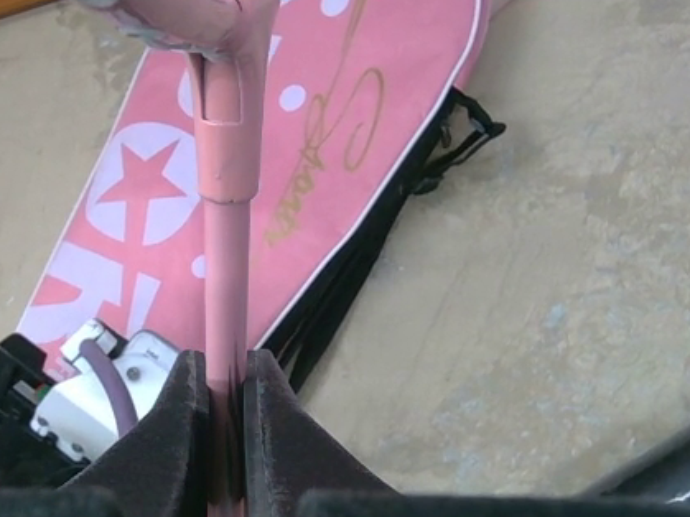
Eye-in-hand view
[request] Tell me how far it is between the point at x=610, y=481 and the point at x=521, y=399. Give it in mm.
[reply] Approximately 72 millimetres.
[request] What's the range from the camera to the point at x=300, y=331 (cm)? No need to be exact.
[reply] Approximately 44 centimetres.
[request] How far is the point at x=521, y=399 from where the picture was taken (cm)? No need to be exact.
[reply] Approximately 42 centimetres.
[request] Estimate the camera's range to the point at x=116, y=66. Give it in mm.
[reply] Approximately 569 millimetres.
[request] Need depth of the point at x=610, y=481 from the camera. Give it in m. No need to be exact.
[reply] Approximately 0.37 metres.
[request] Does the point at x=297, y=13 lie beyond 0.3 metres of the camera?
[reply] Yep.
